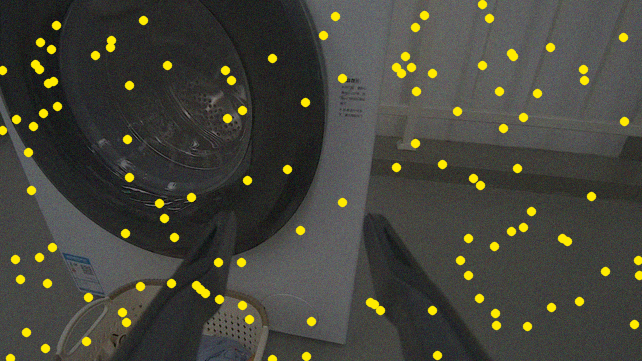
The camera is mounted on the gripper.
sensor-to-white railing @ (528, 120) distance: 112.4 cm
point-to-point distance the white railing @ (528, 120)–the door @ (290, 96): 105.5 cm
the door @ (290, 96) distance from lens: 35.1 cm
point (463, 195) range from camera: 114.0 cm
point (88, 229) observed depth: 55.7 cm
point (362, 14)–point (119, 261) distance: 58.8 cm
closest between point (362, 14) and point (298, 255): Point (362, 14)
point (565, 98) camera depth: 110.4 cm
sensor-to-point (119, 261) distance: 58.4 cm
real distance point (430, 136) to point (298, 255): 94.8 cm
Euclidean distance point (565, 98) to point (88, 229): 137.4 cm
